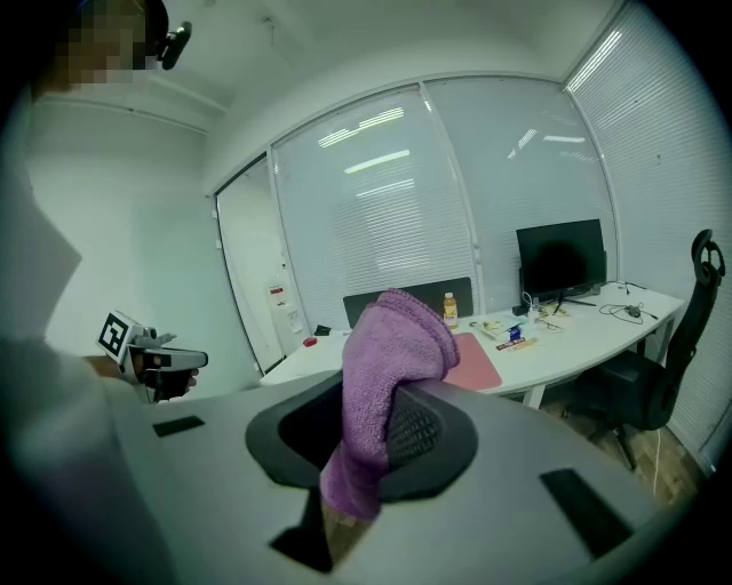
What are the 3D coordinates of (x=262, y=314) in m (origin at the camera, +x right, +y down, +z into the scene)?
(-1.414, 0.337, 2.147)

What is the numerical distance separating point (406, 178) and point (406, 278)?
59.7 centimetres

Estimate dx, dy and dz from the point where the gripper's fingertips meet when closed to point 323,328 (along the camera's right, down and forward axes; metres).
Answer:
(-0.303, 0.223, 1.101)

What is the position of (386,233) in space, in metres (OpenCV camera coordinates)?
(0.118, -0.339, 1.007)

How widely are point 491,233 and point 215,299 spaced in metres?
2.34

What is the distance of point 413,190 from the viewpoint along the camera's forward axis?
909mm

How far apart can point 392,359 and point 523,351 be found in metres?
0.76

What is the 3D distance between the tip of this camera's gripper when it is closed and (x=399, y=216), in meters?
1.01

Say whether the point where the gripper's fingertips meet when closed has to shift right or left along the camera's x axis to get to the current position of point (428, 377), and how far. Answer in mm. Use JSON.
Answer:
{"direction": "right", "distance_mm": 42}

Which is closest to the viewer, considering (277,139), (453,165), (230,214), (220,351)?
(453,165)

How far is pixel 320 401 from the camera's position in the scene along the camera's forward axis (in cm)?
7.1

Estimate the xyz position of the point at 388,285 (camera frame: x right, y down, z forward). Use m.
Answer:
(0.137, -0.031, 1.066)

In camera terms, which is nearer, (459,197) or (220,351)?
(459,197)

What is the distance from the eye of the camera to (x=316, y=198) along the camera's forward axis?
108.6 cm

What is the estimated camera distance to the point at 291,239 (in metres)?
1.21

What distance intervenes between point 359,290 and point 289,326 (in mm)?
1735

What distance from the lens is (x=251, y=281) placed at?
202.0 centimetres

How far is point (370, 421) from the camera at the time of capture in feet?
0.27

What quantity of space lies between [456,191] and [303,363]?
4.187 feet

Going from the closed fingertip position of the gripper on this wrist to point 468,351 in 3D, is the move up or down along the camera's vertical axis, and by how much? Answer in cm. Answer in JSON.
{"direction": "down", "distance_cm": 20.5}

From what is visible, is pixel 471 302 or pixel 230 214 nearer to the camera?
pixel 471 302

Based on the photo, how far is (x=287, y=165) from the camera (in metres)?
1.10

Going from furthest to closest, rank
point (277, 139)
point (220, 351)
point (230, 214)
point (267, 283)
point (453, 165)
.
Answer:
1. point (267, 283)
2. point (230, 214)
3. point (220, 351)
4. point (277, 139)
5. point (453, 165)

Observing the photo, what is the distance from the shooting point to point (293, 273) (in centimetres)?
125.5

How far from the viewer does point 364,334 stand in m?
0.10

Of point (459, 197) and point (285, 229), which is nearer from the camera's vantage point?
point (459, 197)

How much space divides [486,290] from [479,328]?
0.30m
